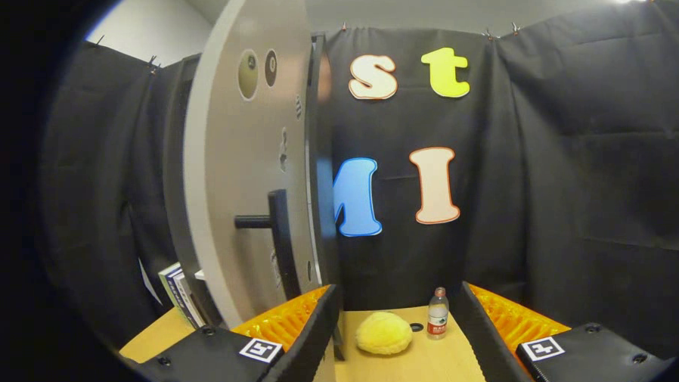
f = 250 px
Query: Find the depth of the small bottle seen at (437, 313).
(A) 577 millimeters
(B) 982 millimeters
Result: A
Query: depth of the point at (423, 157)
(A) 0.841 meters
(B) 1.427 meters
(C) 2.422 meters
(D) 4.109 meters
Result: A
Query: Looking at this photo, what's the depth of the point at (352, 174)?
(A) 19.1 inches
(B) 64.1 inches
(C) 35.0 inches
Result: C
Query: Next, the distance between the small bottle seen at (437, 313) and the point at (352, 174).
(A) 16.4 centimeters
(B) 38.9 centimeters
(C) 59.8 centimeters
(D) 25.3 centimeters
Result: C
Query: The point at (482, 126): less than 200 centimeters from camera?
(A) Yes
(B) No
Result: A
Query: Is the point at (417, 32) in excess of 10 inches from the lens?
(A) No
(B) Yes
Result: B
